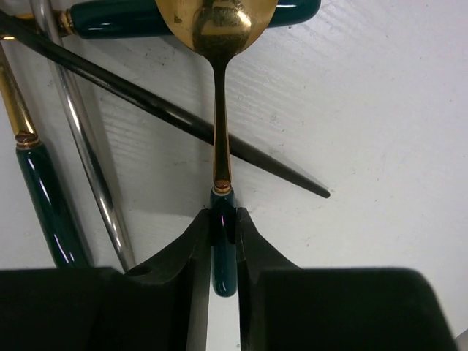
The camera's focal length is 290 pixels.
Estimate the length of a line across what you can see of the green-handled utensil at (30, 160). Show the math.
True size ≈ 1.1 cm
Endpoints: (20, 165), (48, 154)
Size in the image = √((48 − 20)² + (165 − 154)²) = 30 px
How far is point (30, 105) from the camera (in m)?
0.109
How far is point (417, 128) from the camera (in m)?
0.145
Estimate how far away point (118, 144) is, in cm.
12.3
